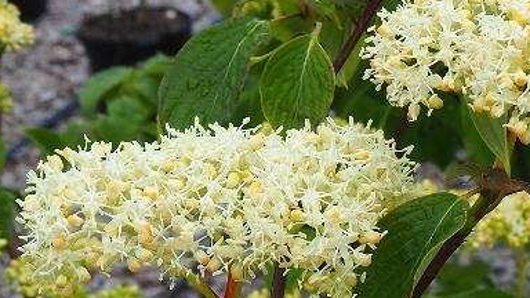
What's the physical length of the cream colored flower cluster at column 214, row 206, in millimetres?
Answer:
104
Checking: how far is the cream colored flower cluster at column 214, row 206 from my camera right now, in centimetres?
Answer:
46.0
